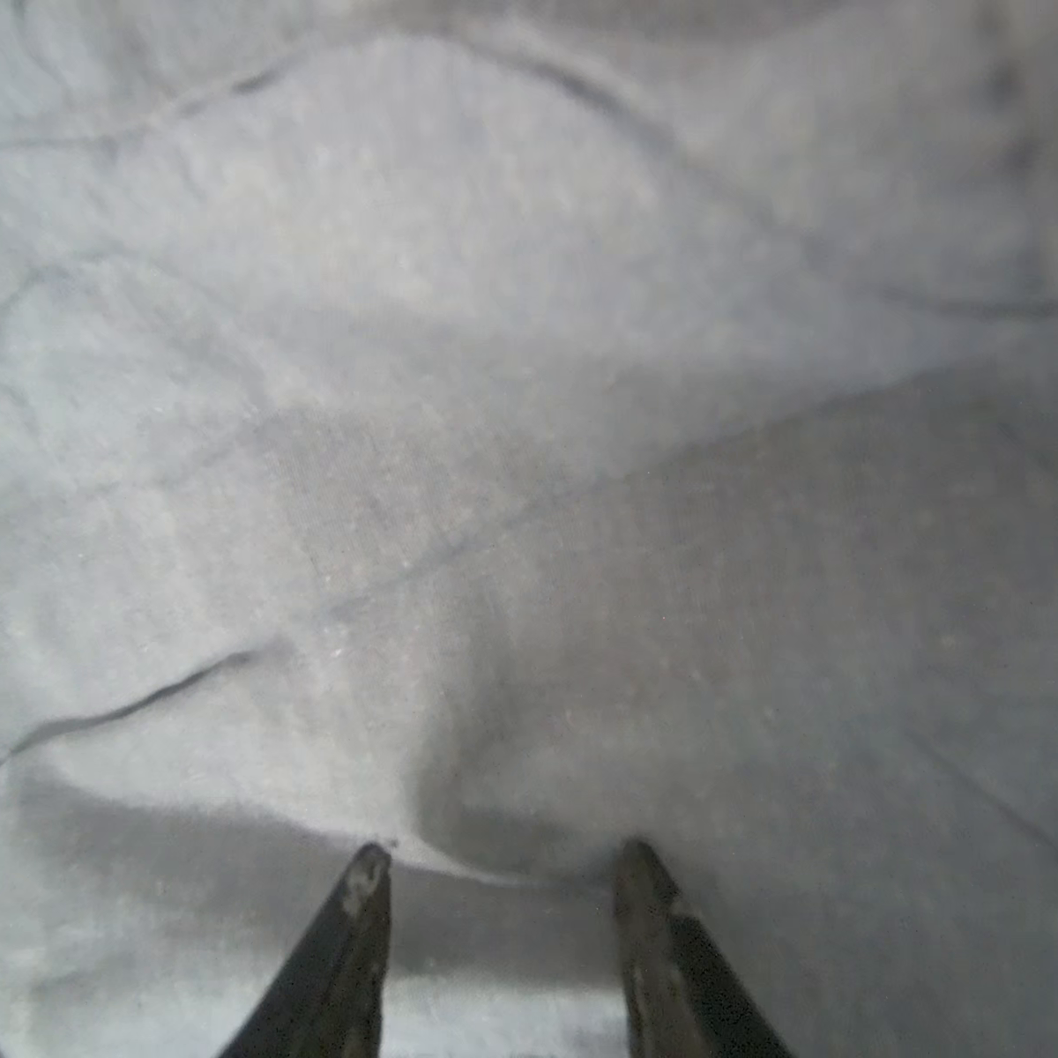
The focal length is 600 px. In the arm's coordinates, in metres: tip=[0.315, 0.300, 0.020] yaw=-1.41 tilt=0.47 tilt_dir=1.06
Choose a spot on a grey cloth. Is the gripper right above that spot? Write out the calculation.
Grey cloth: pixel (491, 435)
Spot straight below the gripper: (504, 842)
Offset right in the image: about -0.003 m
Offset up in the image: about 0.064 m
Image right, in the arm's axes = (cos(yaw), sin(yaw)) = (cos(-1.41), sin(-1.41)) = (0.160, -0.987)
Image up, in the arm's axes = (-sin(yaw), cos(yaw)) = (0.987, 0.160)
Move = offset right * image right + offset up * image up = -0.003 * (0.160, -0.987) + 0.064 * (0.987, 0.160) = (0.063, 0.013) m
New position = tip + move = (0.315, 0.300) + (0.063, 0.013) = (0.378, 0.313) m
Distance to move = sqrt(0.063^2 + 0.013^2) = 0.064 m
Lined up (within 0.02 m)? 0.064 >= 0.02, so no
